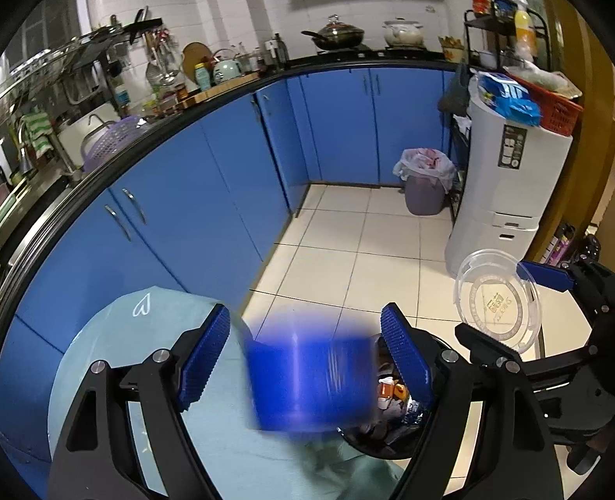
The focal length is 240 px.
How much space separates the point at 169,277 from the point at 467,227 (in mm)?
1008

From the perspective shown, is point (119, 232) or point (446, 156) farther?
point (446, 156)

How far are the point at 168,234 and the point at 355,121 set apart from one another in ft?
3.508

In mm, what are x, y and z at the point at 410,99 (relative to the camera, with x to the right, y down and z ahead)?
(517, -751, 950)

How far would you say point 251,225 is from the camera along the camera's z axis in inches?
39.06

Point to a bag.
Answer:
[422, 169]

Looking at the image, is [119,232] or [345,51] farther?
[345,51]

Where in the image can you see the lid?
[497,306]

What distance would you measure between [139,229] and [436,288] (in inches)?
41.47

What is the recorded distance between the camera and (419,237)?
109.5 cm

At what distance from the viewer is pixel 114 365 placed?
0.821 feet

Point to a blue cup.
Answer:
[310, 384]

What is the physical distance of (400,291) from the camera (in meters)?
0.920

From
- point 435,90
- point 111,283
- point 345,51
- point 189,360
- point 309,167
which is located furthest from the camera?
point 309,167

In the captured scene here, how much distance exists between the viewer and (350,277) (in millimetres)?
1017

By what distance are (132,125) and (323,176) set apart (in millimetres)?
1163

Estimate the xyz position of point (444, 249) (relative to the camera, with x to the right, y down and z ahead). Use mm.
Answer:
(651, -4, 1014)

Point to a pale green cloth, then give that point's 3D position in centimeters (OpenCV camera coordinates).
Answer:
(130, 349), at (-26.8, 15.2, 26.9)

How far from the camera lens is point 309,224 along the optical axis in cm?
131.4

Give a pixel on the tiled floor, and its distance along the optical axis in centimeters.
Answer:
[345, 251], 112.7 centimeters

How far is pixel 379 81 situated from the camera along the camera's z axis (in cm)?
93.0

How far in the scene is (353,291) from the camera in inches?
38.03

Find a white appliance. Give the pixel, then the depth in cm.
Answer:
[501, 201], 56.6 cm
